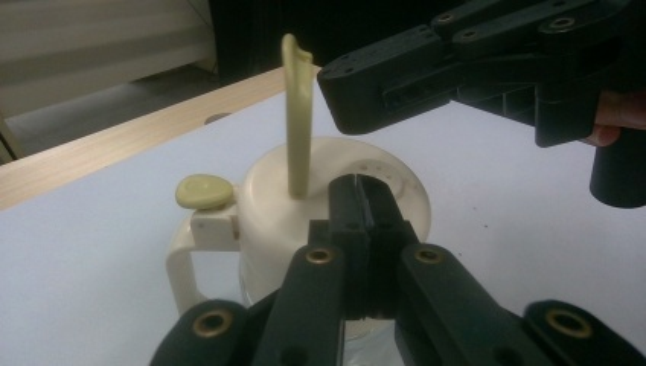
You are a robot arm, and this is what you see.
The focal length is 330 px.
camera depth of the spot at pixel (x=148, y=275): 8.8 in.
camera depth of the spot at pixel (x=631, y=145): 5.6 in.
camera depth of the spot at pixel (x=564, y=293): 9.5 in.
camera depth of the spot at pixel (x=372, y=72): 4.1 in.
camera depth of the spot at pixel (x=261, y=41): 56.9 in.
camera depth of the spot at pixel (x=611, y=258): 10.6 in.
the spot at pixel (x=447, y=22) range from camera: 4.4 in.
